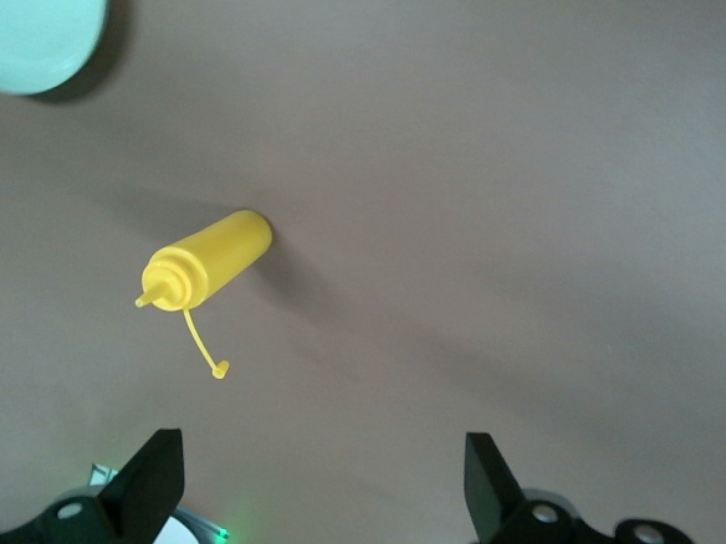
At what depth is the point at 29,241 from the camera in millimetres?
518

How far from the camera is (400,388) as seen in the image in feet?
1.624

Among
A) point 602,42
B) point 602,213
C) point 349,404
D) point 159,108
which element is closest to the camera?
point 602,42

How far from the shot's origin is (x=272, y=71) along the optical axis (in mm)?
412

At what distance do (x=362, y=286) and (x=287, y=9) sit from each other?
0.249m

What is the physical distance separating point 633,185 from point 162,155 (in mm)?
421

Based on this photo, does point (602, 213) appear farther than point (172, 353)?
No

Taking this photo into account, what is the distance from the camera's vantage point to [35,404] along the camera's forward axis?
1.973 feet

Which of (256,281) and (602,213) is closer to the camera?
(602,213)

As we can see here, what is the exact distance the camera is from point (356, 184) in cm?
43.2

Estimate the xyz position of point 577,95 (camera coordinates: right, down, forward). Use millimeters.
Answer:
(169, -140, 377)

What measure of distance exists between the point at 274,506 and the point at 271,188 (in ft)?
1.287

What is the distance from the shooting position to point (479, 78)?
0.385 metres

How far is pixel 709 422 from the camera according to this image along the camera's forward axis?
0.451 metres

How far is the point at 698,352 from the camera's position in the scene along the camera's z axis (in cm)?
43.0

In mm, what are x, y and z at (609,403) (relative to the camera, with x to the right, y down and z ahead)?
(237, 126, 462)

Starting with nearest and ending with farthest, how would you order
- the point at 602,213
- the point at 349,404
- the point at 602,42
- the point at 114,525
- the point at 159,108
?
the point at 114,525 < the point at 602,42 < the point at 602,213 < the point at 159,108 < the point at 349,404

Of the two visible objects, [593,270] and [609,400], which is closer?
[593,270]

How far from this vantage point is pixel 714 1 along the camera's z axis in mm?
342

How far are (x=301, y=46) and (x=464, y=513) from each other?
1.668 ft

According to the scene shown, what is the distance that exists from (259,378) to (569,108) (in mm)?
398

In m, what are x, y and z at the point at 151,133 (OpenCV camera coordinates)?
(-0.201, -0.132, 0.451)

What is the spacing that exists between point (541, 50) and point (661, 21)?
0.085 m
